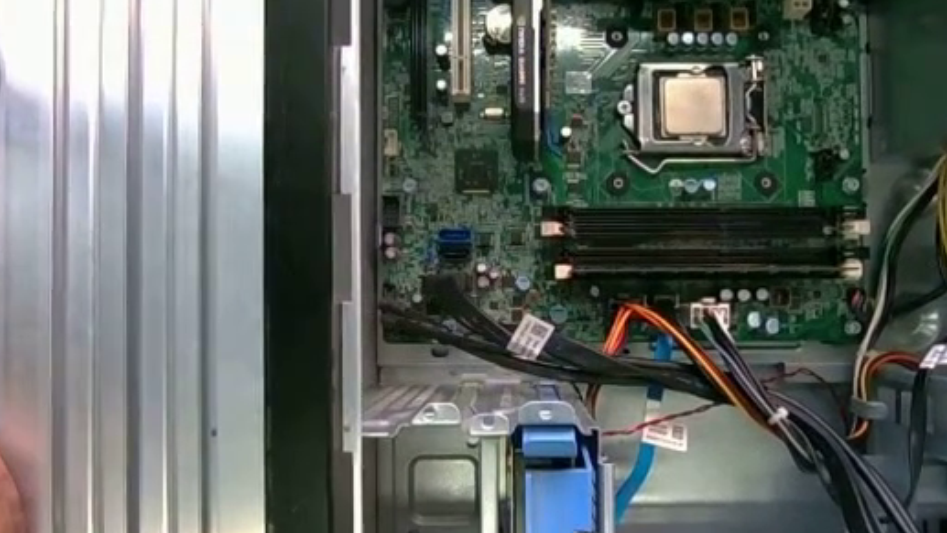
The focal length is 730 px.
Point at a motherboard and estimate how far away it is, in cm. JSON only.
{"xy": [621, 65], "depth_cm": 36.6}
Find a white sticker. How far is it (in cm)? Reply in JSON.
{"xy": [528, 339], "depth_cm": 29.5}
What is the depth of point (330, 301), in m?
0.21
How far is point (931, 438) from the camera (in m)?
0.31
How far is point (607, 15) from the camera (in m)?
0.37
